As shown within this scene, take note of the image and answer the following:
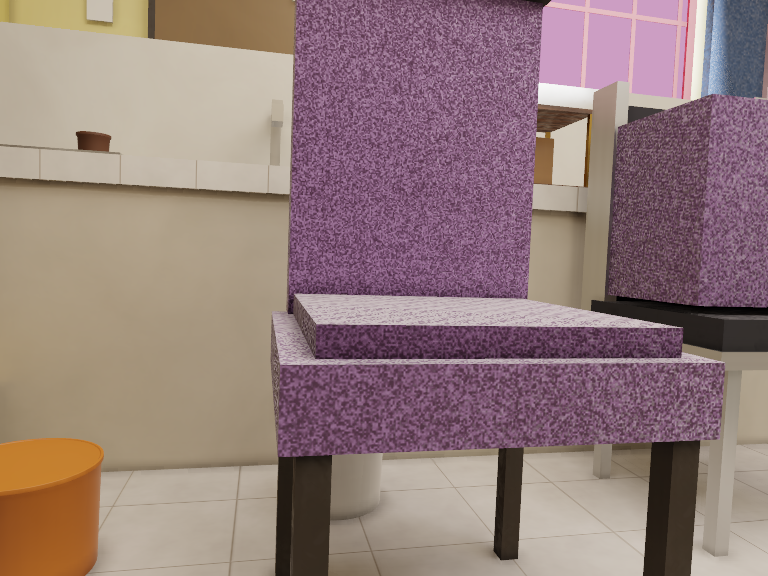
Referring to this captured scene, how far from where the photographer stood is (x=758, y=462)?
1.883 metres

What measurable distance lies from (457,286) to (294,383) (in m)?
0.612

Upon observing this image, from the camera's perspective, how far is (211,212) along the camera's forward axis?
63.54 inches

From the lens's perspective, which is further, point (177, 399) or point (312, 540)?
point (177, 399)

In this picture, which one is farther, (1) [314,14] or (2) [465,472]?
(2) [465,472]

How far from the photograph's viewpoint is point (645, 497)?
156.4cm

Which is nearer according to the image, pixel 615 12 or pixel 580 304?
pixel 580 304

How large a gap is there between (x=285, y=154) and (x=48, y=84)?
0.899 meters

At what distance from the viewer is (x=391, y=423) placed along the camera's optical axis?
2.038ft

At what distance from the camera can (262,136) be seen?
2256 millimetres

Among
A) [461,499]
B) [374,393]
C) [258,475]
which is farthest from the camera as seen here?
[258,475]

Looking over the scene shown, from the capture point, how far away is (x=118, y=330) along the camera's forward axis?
1.581 m

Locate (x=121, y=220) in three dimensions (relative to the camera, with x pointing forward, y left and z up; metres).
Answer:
(1.564, 0.738, 0.190)

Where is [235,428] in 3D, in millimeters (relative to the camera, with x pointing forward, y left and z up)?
(1668, 445, -421)

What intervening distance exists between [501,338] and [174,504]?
43.75 inches

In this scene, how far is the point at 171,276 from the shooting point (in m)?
1.602

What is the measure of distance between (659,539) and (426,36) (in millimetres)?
946

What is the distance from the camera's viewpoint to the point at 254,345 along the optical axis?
1.665 meters

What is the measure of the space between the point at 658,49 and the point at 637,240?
193.3cm

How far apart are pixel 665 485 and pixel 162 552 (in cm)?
100.6

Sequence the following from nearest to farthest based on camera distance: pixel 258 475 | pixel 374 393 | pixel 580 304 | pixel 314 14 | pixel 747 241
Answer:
pixel 374 393, pixel 314 14, pixel 747 241, pixel 258 475, pixel 580 304

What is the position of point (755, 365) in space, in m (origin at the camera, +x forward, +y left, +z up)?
(1.219, -0.814, -0.170)

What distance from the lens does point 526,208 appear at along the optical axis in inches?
45.92
